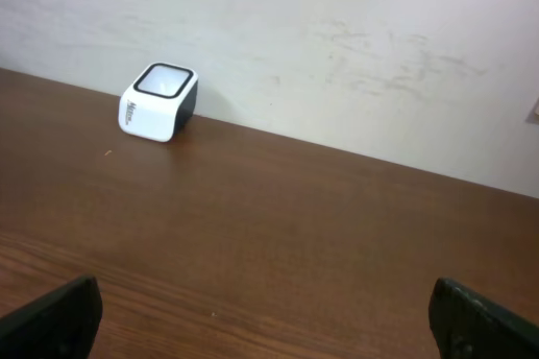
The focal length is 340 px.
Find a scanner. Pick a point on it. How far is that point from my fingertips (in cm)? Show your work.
Where the fingertips would meet: pixel (263, 294), depth ≈ 9.5 cm
Scanner: pixel (158, 101), depth ≈ 50.8 cm
Ahead = object depth - fingertip depth = 50.8 - 9.5 = 41.3 cm
Right of the fingertips ≈ -15.7 cm
Down from the fingertips ≈ -13.7 cm
Straight-line distance = sqrt(ahead^2 + right^2 + down^2) = sqrt(41.3^2 + (-15.7)^2 + (-13.7)^2) = 46.3 cm
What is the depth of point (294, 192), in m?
0.475
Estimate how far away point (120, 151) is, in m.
0.481
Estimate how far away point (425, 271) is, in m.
0.380
